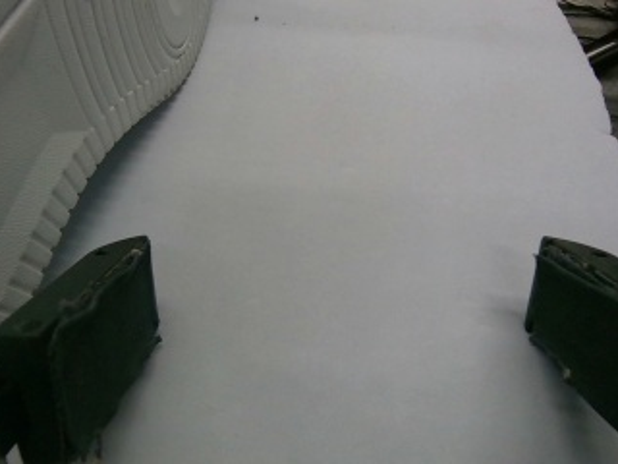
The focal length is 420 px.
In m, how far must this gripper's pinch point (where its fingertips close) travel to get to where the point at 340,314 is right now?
0.017

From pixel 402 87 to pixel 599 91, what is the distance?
0.073 metres

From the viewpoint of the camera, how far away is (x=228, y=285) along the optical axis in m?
0.107

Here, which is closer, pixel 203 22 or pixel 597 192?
pixel 597 192

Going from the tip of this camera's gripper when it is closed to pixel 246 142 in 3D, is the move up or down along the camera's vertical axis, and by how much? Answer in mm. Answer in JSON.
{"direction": "up", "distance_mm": 36}

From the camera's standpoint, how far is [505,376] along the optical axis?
0.307 ft

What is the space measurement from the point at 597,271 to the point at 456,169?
6.6cm

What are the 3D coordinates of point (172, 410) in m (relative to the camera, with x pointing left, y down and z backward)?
(0.028, 0.037, -0.087)

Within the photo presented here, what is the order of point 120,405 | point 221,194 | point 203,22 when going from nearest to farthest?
point 120,405, point 221,194, point 203,22

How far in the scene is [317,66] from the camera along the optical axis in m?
0.166

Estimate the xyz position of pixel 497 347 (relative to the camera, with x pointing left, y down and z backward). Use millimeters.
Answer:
(-44, 27, -97)

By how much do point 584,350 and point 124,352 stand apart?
80 mm

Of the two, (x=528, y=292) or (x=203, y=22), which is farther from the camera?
(x=203, y=22)

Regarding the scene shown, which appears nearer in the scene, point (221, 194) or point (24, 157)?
point (24, 157)

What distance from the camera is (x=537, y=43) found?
0.177 meters

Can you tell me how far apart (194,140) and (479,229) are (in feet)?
0.308

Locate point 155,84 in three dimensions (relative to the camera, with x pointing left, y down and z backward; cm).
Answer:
(5.0, -4.8, -13.5)

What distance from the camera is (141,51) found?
125 millimetres

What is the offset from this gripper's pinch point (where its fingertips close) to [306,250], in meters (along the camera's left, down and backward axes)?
(0.008, -0.001, -0.001)

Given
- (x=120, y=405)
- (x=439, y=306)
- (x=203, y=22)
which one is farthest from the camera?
(x=203, y=22)

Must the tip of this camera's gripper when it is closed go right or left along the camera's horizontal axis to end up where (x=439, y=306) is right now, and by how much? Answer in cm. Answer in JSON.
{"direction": "right", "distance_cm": 2.4}

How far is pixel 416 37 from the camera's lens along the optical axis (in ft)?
0.588

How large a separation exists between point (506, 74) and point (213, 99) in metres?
0.113

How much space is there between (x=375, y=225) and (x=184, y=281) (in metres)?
0.054

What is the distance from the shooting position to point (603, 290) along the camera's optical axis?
0.069 metres

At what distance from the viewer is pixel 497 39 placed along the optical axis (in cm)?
17.9

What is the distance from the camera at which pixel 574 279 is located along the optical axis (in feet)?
0.244
